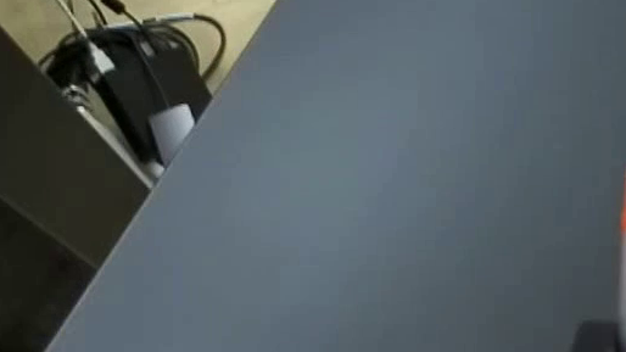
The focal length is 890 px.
Seen from the camera, of the flat black tabletop at column 325, row 263 and pixel column 91, row 244 the further one is pixel column 91, row 244.
Seen from the camera, pixel column 219, row 263 lies at a depth of 330mm.
Between pixel column 140, row 91 and pixel column 294, row 147, the greater distance from the camera belongs to pixel column 140, row 91.
